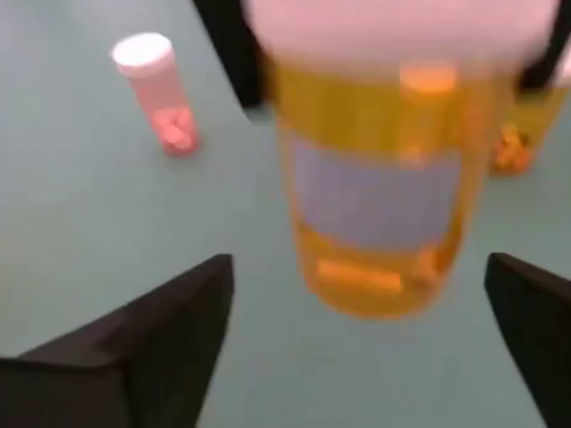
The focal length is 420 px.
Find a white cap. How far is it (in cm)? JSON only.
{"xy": [143, 52], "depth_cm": 19.2}
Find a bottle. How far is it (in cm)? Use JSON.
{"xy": [398, 41], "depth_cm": 6.2}
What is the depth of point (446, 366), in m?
0.16
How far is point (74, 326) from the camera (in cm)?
17.5
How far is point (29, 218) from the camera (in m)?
0.21
